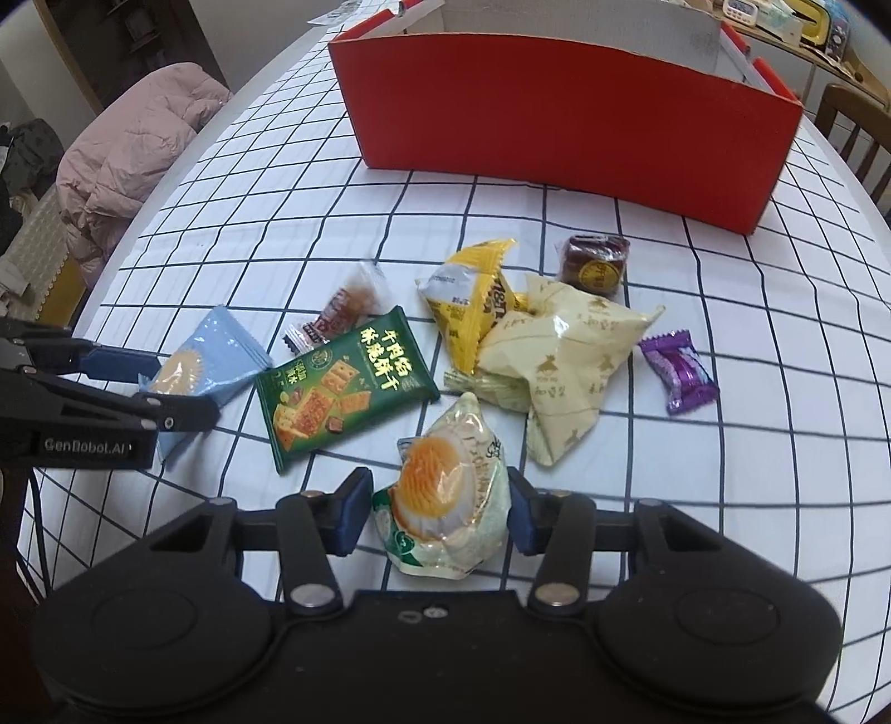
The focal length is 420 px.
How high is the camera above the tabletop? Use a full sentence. The lens's height over the tabletop is 6.9 inches.
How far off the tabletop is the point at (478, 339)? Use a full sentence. Measured up from the tabletop, the point at (478, 339) is at 1.0 inches.
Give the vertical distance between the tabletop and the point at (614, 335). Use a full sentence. Relative to the tabletop, the height of the point at (614, 335) is 1.2 inches.
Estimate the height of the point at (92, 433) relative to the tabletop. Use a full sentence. Relative to the tabletop, the height of the point at (92, 433) is 3.5 inches.
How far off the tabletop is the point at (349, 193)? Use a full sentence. Relative to the tabletop, the height of the point at (349, 193) is 0.0 inches.
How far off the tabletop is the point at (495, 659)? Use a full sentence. The point at (495, 659) is 4.7 inches above the tabletop.
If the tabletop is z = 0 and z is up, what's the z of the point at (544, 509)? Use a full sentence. The point at (544, 509) is 2.7 inches above the tabletop.
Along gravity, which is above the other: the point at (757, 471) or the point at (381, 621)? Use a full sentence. The one that's higher is the point at (381, 621).
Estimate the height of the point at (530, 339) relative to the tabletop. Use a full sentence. Measured up from the tabletop, the point at (530, 339) is at 1.4 inches.
